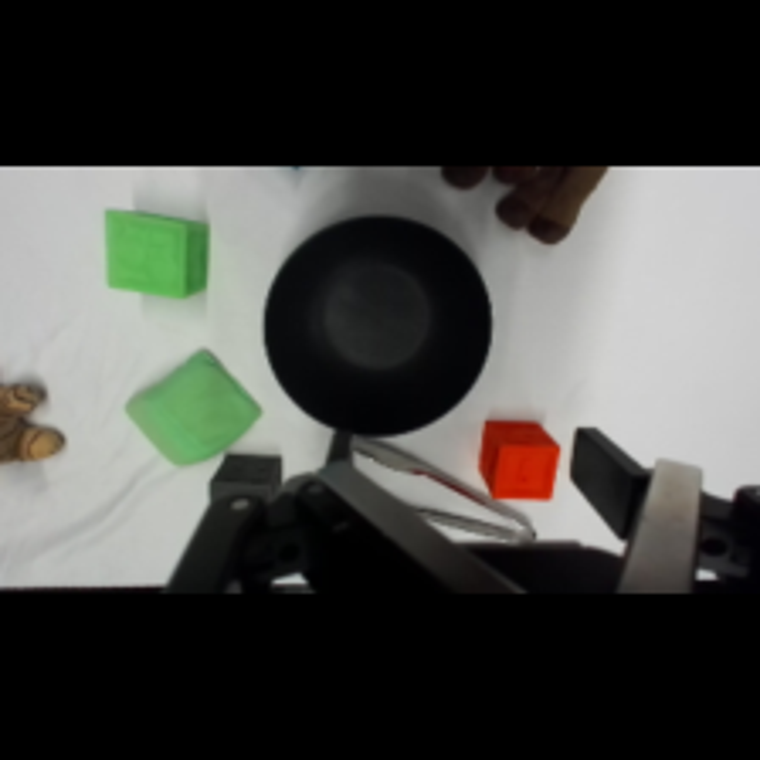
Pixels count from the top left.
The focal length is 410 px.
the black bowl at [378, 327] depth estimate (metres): 0.373
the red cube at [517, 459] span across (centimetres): 6.4
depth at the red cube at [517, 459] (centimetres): 36.2
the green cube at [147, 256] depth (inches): 11.9
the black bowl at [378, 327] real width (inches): 6.9
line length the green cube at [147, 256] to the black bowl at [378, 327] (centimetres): 18.9
